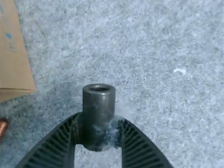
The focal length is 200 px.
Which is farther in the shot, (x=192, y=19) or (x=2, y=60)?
(x=192, y=19)

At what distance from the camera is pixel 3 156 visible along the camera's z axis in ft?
0.60

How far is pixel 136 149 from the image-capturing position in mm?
97

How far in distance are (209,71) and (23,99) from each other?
6.58 inches

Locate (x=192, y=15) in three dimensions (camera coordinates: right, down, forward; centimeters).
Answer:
(7.0, -5.9, 17.3)

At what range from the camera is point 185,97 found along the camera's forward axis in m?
0.17

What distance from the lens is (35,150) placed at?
0.09 meters

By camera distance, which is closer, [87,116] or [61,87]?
[87,116]

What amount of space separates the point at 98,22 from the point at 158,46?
58mm

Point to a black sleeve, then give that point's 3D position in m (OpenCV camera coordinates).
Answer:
[98, 108], at (-0.007, 0.013, 0.107)

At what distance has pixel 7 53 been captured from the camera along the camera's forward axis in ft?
0.50

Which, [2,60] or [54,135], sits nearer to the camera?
[54,135]

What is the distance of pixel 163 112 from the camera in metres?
0.17

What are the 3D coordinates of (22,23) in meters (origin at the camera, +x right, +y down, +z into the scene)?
(-0.086, -0.058, 0.190)

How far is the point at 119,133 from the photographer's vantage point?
0.367ft

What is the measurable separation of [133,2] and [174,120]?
109 millimetres

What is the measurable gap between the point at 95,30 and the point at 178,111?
102mm

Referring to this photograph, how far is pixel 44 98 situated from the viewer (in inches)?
7.22
